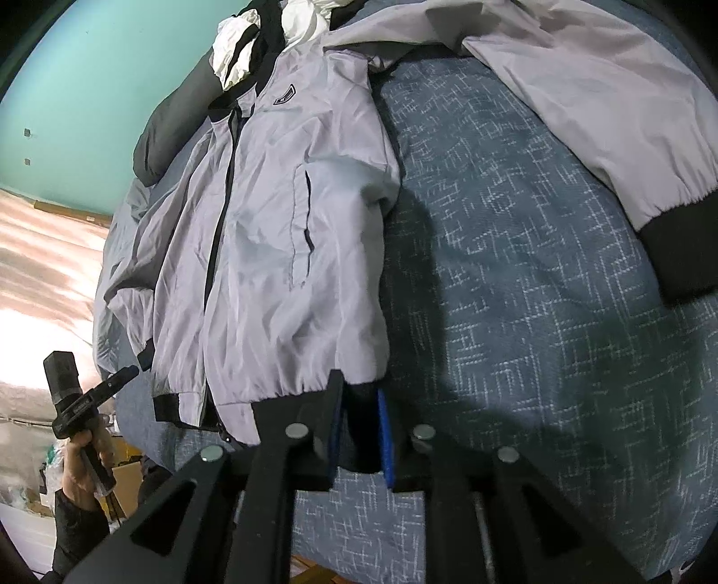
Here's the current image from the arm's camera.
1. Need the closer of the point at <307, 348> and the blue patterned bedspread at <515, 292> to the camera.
blue patterned bedspread at <515, 292>
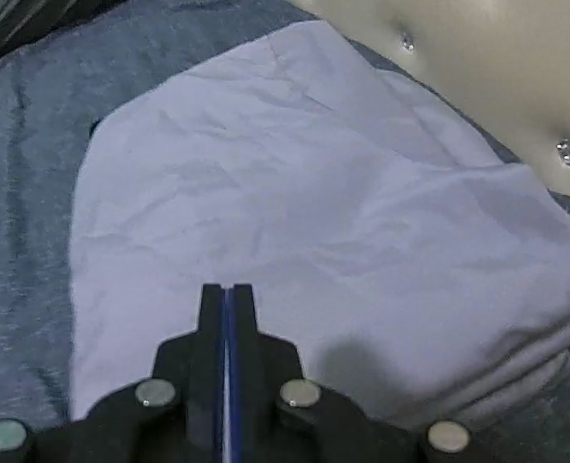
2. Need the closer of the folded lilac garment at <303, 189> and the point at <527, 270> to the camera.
point at <527, 270>
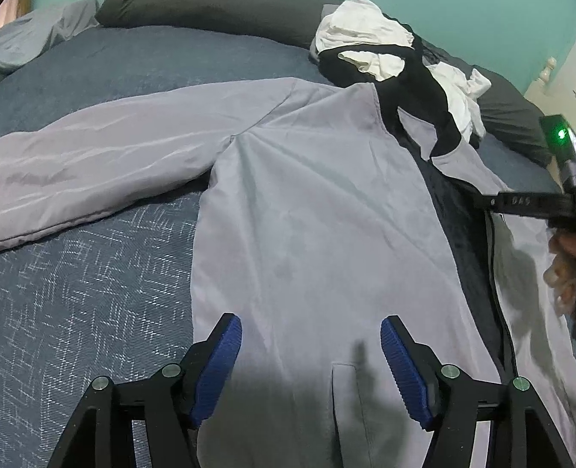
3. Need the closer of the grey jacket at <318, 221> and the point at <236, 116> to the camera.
grey jacket at <318, 221>
